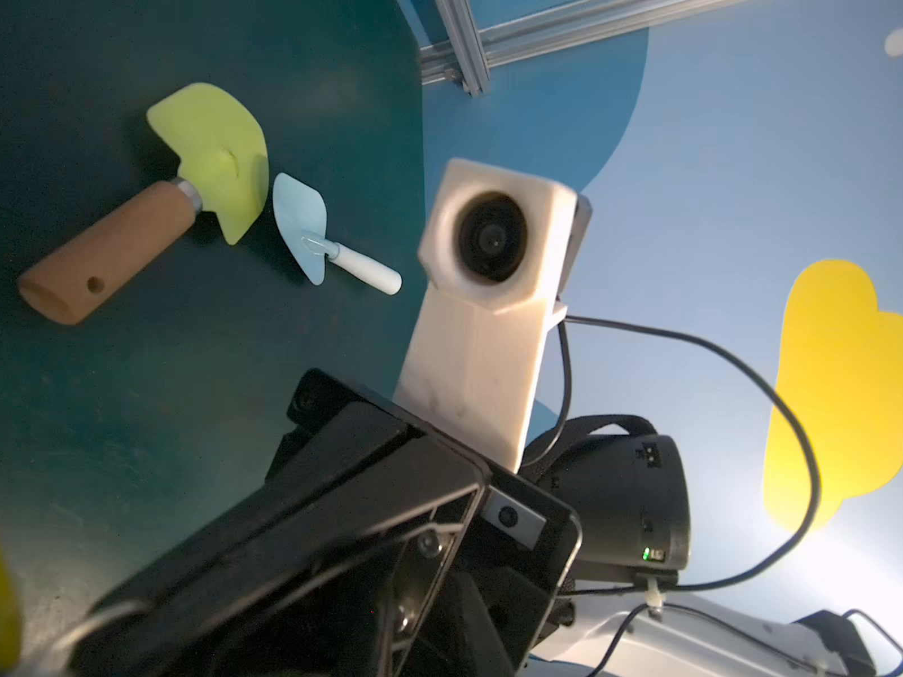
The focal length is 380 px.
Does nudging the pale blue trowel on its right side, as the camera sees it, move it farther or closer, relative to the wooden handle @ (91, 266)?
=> Closer.
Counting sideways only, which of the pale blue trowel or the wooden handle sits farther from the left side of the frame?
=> The pale blue trowel.
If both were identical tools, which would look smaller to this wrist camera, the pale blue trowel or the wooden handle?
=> The pale blue trowel.
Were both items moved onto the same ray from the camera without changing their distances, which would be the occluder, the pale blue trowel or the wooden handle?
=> The wooden handle.
